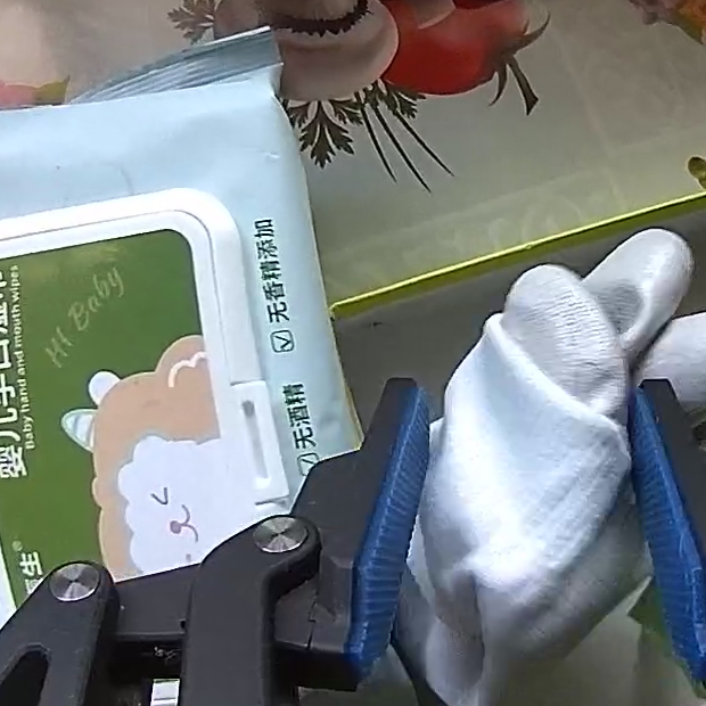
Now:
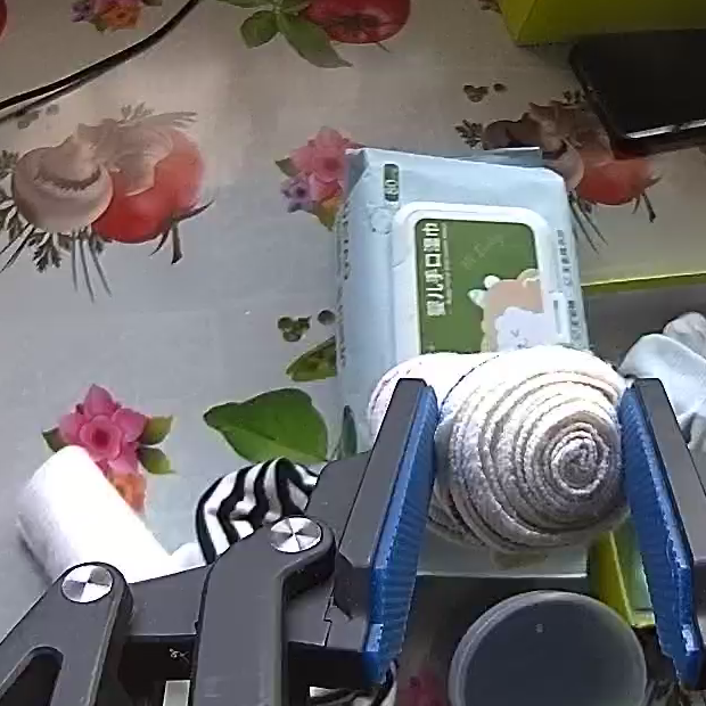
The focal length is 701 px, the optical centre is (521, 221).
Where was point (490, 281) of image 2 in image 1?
[100, 386]
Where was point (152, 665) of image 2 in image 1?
on the gripper
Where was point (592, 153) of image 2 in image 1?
[414, 6]
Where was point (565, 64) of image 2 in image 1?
out of view
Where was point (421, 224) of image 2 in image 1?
out of view
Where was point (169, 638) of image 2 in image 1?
on the gripper
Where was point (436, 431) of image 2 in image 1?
out of view
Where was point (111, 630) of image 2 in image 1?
on the gripper
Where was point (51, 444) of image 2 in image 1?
out of view
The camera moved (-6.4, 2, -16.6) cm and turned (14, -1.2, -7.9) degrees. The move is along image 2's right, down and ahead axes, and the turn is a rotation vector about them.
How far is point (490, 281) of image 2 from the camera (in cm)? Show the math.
In image 1: (100, 386)
Lens distortion: too large to triangulate
Depth ≈ 26.2 cm
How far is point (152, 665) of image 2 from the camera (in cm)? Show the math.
In image 1: it moves with the camera, so can't triangulate
Depth ≈ 6.3 cm
